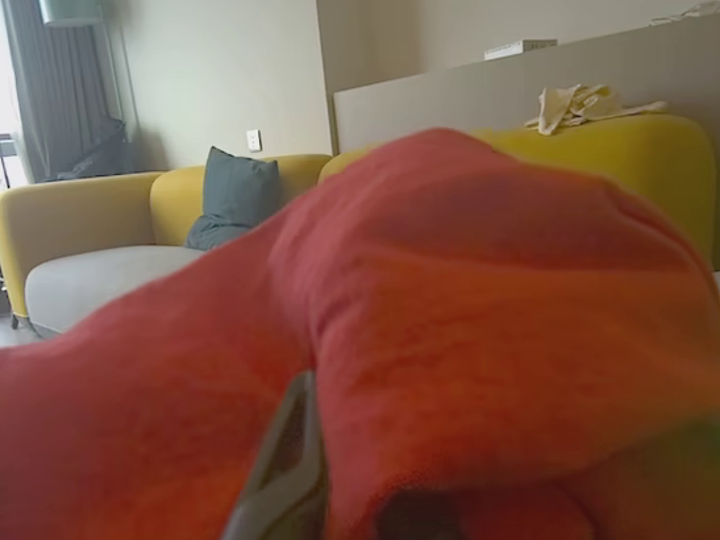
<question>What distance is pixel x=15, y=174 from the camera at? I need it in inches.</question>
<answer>~140.3 inches.</answer>
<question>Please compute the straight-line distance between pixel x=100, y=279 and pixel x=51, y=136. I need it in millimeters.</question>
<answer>~1810 millimeters.</answer>
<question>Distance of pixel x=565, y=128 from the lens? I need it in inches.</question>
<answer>~56.6 inches.</answer>
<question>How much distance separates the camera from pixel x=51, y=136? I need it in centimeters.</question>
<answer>~352.6 centimeters.</answer>
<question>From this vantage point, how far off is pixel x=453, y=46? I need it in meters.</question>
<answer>~2.361 meters.</answer>
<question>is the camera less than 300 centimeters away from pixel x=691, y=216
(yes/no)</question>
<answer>Yes.</answer>
